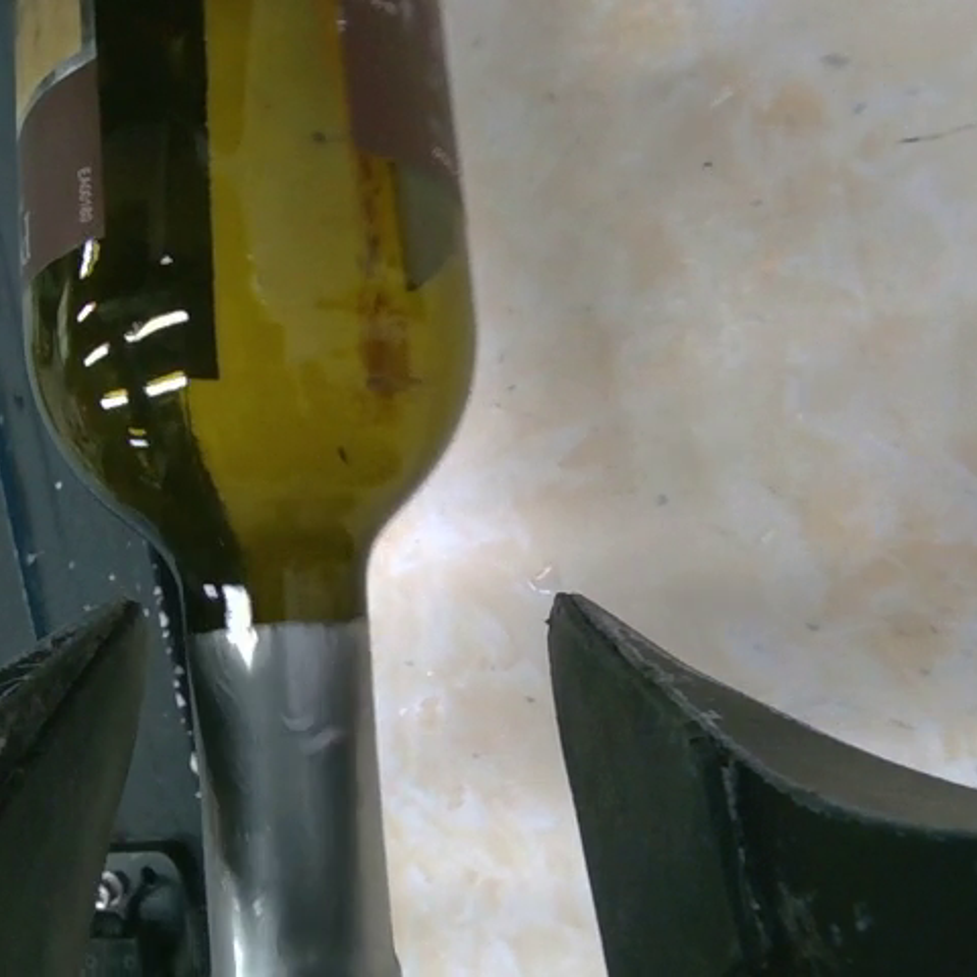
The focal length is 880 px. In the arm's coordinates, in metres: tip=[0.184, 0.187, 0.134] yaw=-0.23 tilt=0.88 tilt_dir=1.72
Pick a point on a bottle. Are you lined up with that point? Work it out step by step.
Bottle: at (247, 310)
Spot straight below the gripper: (347, 615)
Gap right in the image: about 0.000 m
Gap up in the image: about 0.047 m
Image right, in the arm's axes = (cos(yaw), sin(yaw)) = (cos(-0.23), sin(-0.23)) = (0.974, -0.228)
Image up, in the arm's axes = (-sin(yaw), cos(yaw)) = (0.228, 0.974)
Move = gap right * image right + gap up * image up = 0.000 * (0.974, -0.228) + 0.047 * (0.228, 0.974) = (0.011, 0.046) m
Goal = tip + move = (0.184, 0.187) + (0.011, 0.046) = (0.195, 0.233) m
Distance to move = sqrt(0.011^2 + 0.046^2) = 0.047 m
Lined up (within 0.02 m)? 0.047 >= 0.02, so no
